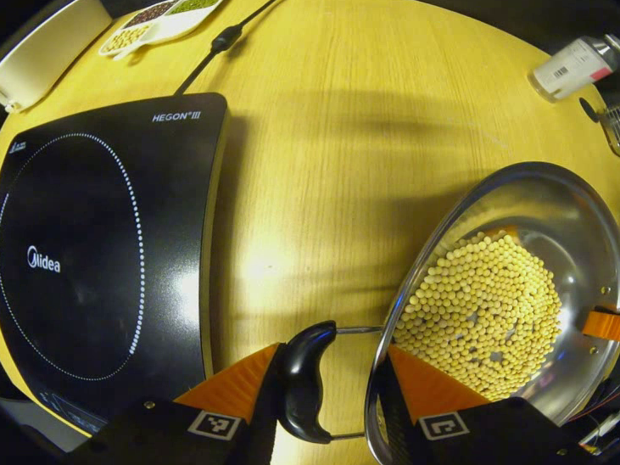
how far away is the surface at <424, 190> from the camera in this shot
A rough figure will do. Approximately 188 mm.
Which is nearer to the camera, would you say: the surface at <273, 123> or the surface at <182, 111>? The surface at <182, 111>.
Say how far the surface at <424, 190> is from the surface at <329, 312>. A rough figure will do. Approximately 123 mm.
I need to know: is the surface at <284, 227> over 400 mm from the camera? No.
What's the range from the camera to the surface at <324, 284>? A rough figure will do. Approximately 179 mm.
